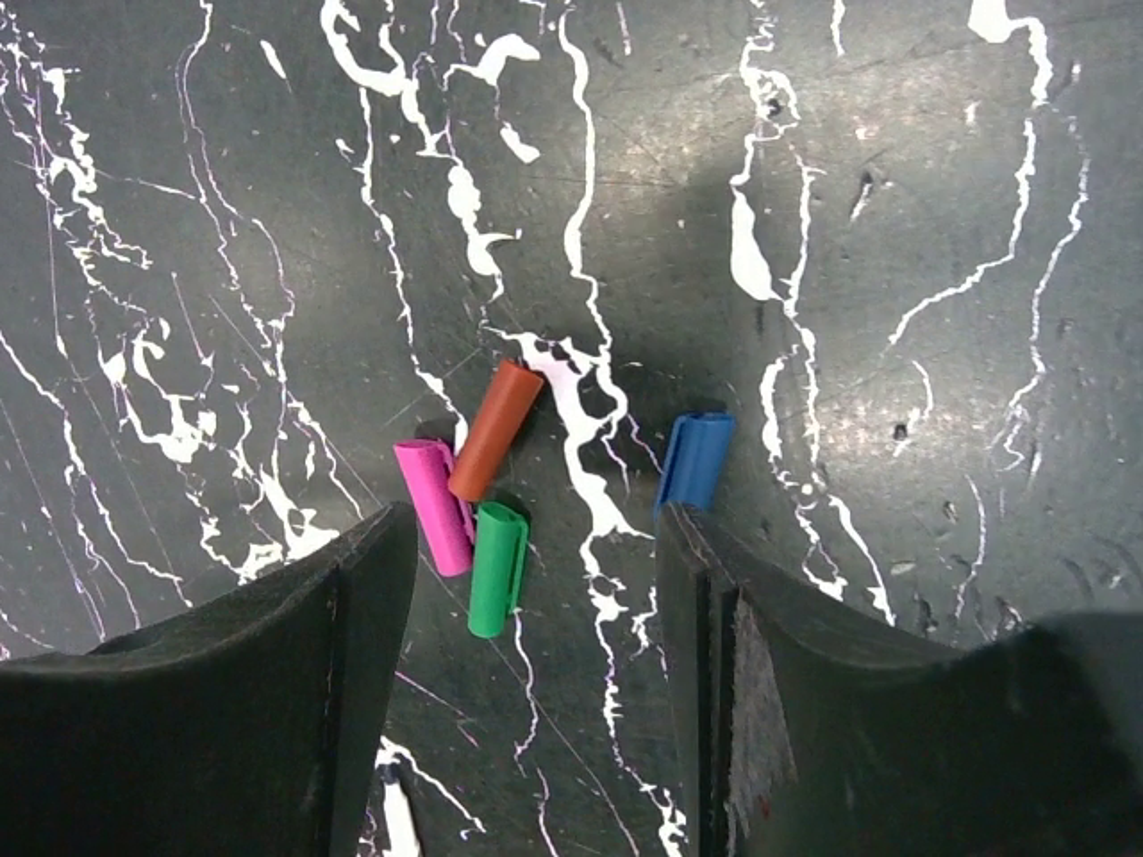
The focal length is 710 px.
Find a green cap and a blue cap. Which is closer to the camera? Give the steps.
Green cap: at (497, 572), depth ≈ 20.5 cm
Blue cap: at (697, 461), depth ≈ 18.2 cm
Comparison: 18.2 < 20.5
Answer: blue cap
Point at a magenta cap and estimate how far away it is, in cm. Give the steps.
Pixel: (431, 509)
Endpoints: (419, 439), (464, 574)
Size in pixels = √((464 − 419)² + (574 − 439)²) = 142 px
Physical size ≈ 4.2 cm
Distance = focal length × physical size ÷ size in pixels = 710 × 4.2 ÷ 142 = 21.0 cm
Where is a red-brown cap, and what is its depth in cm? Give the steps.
Pixel: (497, 431)
Endpoints: (473, 422), (511, 442)
Size in pixels = √((511 − 473)² + (442 − 422)²) = 43 px
Physical size ≈ 1.1 cm
Distance = focal length × physical size ÷ size in pixels = 710 × 1.1 ÷ 43 = 18.2 cm
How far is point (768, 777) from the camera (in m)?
0.073
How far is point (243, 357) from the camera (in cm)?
20.9
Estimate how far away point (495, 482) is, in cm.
20.7
